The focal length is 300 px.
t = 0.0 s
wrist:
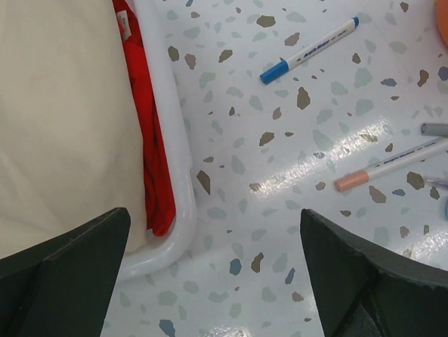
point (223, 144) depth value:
32 centimeters
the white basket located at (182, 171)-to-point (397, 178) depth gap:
8 centimeters
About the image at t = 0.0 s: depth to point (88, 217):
19 centimeters
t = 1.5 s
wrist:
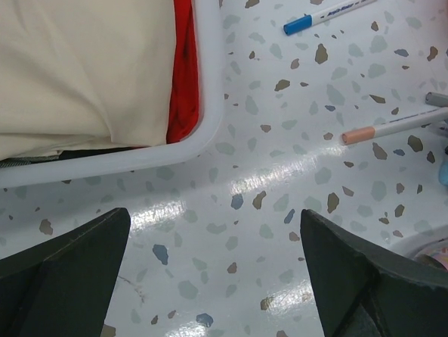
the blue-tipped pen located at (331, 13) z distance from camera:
33 centimeters
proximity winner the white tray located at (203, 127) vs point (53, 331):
point (53, 331)
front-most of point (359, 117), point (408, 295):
point (408, 295)
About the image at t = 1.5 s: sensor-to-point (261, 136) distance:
31 centimeters
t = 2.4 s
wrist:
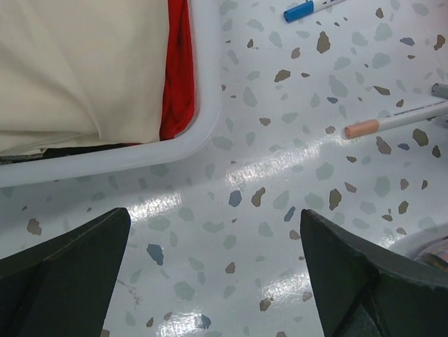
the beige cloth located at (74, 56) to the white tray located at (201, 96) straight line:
7 centimeters
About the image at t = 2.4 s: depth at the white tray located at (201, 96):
19 centimeters
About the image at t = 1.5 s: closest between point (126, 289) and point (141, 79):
point (141, 79)
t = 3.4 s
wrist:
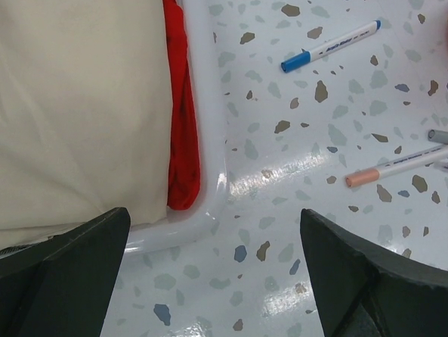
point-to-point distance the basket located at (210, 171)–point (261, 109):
14 centimeters
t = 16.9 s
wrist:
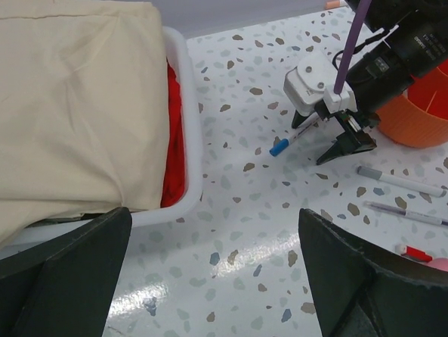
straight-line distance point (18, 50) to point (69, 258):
29 centimeters
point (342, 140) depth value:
31 centimeters
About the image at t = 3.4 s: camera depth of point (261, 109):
31 centimeters
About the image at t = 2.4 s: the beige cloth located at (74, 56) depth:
16 centimeters
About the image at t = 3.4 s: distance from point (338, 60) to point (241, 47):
11 centimeters
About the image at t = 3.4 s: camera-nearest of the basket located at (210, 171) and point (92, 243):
point (92, 243)
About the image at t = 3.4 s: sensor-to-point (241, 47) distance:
32 centimeters
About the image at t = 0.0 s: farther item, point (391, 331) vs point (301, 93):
point (301, 93)
